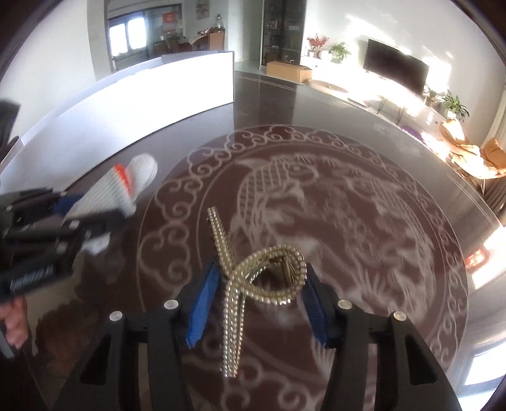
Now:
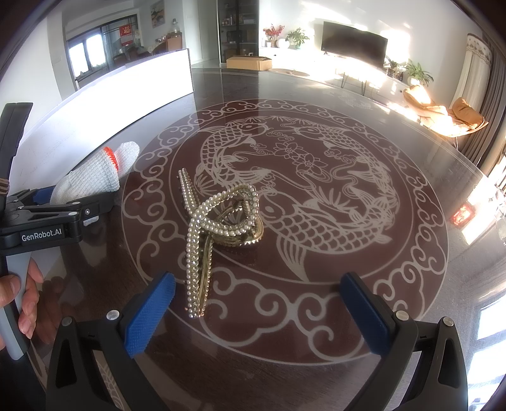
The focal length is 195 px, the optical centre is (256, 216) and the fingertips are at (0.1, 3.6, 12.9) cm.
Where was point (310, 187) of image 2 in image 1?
[357, 270]
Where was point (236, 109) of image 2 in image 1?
[282, 138]
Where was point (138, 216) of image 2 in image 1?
[156, 271]
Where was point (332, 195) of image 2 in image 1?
[377, 282]
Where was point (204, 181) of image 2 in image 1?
[240, 244]
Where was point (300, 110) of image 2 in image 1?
[352, 152]
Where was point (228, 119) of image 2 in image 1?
[272, 151]
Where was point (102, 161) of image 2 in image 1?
[112, 184]
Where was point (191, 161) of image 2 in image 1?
[226, 208]
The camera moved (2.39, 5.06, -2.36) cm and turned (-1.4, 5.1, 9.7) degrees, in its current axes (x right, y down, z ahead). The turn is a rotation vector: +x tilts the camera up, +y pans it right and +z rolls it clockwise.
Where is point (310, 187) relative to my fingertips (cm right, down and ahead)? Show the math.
Match in image 1: (357, 270)
Lens distortion: too large to triangulate
Depth ≈ 16.0 cm
Right of the camera ≈ 4.6 cm
Down from the camera ≈ -2.5 cm
Offset = (right, down, depth) − fingertips = (4.6, -2.5, 16.0) − (0.1, 3.6, 12.9) = (4.5, -6.1, 3.1) cm
Would closing now pinch that exact spot? no
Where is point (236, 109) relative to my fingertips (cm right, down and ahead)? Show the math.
Match in image 1: (282, 138)
Lens distortion: too large to triangulate
Depth ≈ 25.7 cm
Right of the camera ≈ -2.9 cm
Down from the camera ≈ -15.9 cm
Offset = (right, down, depth) − fingertips = (-2.9, -15.9, 25.7) − (0.1, 3.6, 12.9) = (-3.0, -19.5, 12.8) cm
Would closing now pinch that exact spot? no
